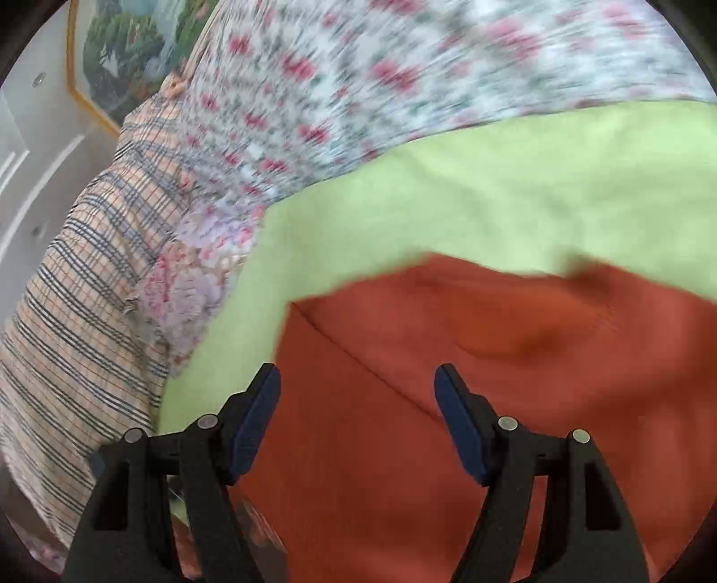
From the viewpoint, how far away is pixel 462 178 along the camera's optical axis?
0.873 feet

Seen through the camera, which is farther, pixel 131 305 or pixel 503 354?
pixel 131 305

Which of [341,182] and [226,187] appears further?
[226,187]

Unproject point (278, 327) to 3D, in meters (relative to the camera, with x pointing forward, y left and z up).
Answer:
(0.390, 0.113, -0.047)

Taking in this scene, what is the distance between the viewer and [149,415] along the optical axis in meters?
0.465

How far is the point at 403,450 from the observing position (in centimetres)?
17.0

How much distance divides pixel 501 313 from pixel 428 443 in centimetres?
11.2

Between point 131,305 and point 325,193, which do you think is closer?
point 325,193

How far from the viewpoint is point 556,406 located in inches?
5.26

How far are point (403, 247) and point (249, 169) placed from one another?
420 millimetres

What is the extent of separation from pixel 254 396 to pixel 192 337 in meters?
0.608

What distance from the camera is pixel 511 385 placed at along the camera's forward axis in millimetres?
164

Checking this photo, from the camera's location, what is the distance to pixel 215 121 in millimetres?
415

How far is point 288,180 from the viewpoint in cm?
51.0

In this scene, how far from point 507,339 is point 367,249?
199 millimetres

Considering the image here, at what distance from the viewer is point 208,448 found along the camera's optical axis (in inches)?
2.44

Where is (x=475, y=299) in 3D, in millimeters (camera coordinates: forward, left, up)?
(212, -98, -3)

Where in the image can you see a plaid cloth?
(81, 278)
